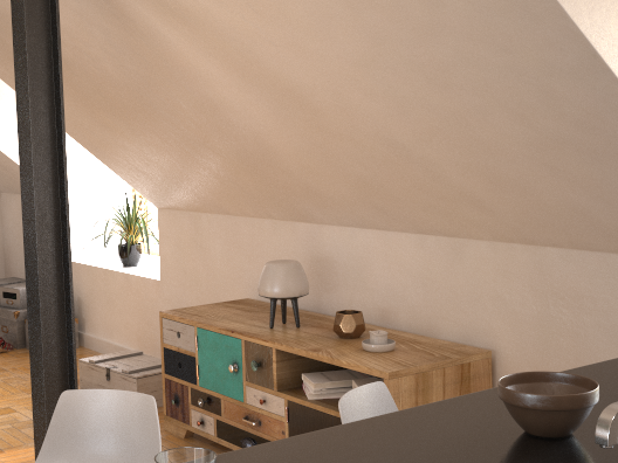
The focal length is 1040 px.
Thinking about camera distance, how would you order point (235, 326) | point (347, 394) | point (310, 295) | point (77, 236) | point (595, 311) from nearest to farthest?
point (347, 394) → point (595, 311) → point (235, 326) → point (310, 295) → point (77, 236)

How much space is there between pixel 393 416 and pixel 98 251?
5.74m

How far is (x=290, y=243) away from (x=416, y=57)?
7.21 ft

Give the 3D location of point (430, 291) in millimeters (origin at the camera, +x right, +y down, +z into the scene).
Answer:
(527, 263, 4631)

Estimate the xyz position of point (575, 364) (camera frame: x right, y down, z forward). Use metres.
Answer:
(1.00, 0.50, 4.05)

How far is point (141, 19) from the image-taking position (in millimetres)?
4128

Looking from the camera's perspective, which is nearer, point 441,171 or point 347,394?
point 347,394

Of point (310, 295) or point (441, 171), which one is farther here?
point (310, 295)

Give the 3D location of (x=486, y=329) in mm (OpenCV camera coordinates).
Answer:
(728, 403, 4391)

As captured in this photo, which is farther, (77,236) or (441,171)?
(77,236)

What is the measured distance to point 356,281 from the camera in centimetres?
502

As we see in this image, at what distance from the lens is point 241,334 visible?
4.78 meters

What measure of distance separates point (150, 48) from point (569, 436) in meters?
2.70

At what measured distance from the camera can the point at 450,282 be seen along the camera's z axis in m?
4.53

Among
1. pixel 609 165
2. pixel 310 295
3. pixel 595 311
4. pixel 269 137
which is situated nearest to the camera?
pixel 609 165

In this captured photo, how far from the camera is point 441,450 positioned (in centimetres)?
217

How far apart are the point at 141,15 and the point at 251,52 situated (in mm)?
531

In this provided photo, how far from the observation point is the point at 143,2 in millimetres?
3984

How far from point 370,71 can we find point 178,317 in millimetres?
2107

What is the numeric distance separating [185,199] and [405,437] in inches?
154

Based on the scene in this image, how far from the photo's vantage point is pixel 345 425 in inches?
92.7

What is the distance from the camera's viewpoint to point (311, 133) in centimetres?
428

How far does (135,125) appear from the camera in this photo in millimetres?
5318
